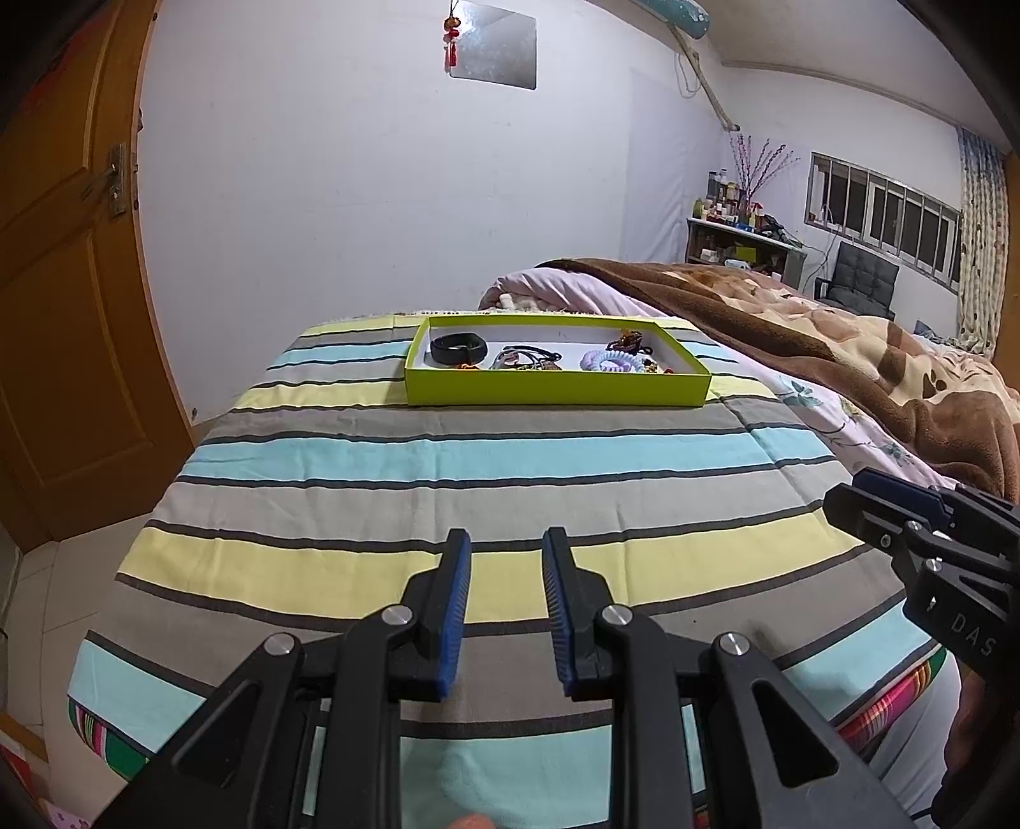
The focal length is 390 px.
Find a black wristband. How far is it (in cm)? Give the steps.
Location: (476, 349)
Endpoints: (429, 349), (487, 347)
Apparent size = √((487 - 429)² + (349 - 347)²) = 58 px
Physical size ≈ 5.9 cm
Depth = focal length · physical size / apparent size = 390 · 5.9 / 58 = 39.7 cm
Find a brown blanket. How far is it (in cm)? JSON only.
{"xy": [805, 332], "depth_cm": 66.7}
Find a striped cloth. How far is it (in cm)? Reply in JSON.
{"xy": [327, 490], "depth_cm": 23.9}
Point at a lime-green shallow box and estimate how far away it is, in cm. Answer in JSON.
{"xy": [433, 384], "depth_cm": 31.7}
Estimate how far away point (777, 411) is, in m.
0.336
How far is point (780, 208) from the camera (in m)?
1.734
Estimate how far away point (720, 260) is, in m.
2.024
